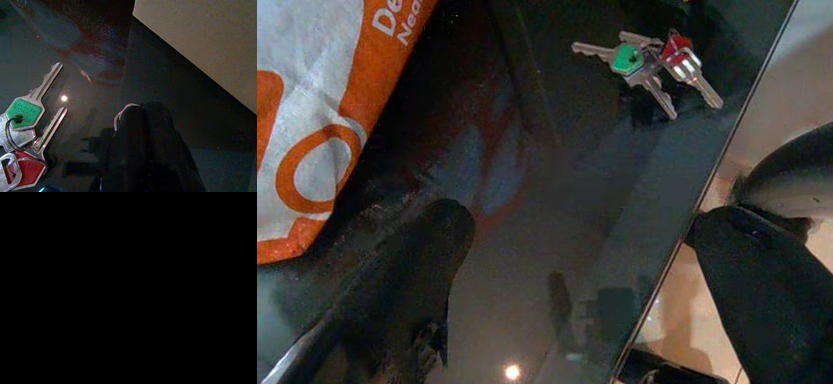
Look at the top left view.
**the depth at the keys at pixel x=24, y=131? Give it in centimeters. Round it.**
11 centimeters

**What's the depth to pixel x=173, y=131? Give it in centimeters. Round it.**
7 centimeters

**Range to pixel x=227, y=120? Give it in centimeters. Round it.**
13 centimeters

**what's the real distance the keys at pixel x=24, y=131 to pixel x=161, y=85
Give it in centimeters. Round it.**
10 centimeters

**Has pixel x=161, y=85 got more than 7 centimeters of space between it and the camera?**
yes

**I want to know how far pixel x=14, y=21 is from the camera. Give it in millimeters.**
129 millimeters

